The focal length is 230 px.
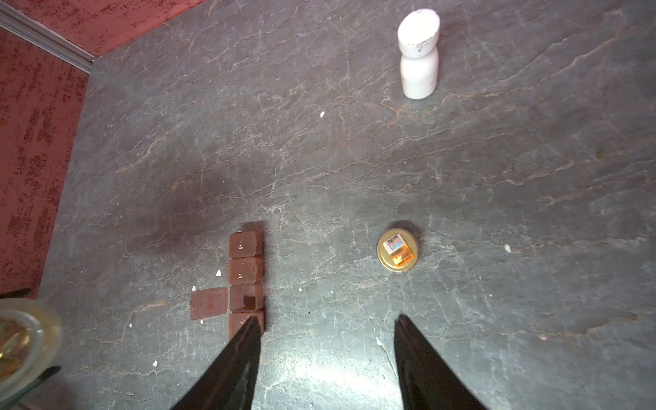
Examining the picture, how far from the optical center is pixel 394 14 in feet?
0.918

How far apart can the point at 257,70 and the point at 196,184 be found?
19.1 centimetres

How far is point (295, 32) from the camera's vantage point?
338mm

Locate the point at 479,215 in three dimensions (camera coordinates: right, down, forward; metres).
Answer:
(0.141, 0.014, 0.210)

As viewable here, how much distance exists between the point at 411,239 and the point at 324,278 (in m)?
0.102

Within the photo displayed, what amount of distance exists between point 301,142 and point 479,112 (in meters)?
0.196

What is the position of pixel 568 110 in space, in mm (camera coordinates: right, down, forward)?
(210, -72, 198)

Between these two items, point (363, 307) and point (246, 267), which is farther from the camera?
point (246, 267)

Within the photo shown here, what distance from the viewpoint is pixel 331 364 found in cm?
23.6

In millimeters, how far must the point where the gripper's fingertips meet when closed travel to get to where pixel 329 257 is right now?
164

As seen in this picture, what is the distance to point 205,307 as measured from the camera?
0.827 feet

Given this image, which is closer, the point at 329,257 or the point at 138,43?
the point at 329,257

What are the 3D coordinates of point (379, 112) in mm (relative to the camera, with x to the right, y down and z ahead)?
(64, -93, 265)

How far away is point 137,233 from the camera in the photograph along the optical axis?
1.306ft

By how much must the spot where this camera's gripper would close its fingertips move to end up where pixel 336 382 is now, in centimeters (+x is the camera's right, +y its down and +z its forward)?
(1.3, 12.1, 13.7)

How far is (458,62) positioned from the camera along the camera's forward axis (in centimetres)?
24.0

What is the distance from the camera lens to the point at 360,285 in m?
0.239

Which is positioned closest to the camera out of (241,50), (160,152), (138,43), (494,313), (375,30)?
(494,313)

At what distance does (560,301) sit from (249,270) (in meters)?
0.285

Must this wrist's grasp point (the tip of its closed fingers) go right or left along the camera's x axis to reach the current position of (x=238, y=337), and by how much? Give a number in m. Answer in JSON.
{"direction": "left", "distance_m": 0.029}

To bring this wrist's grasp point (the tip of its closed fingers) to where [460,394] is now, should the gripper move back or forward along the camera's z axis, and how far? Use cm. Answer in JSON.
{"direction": "back", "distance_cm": 3.6}

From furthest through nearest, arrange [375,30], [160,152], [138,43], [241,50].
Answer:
[138,43] > [160,152] > [241,50] > [375,30]

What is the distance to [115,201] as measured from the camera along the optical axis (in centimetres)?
44.2

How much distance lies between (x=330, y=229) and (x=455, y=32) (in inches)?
9.47

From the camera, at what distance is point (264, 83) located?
344 millimetres

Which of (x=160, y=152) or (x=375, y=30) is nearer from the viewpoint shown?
(x=375, y=30)

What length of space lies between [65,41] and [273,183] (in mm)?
735
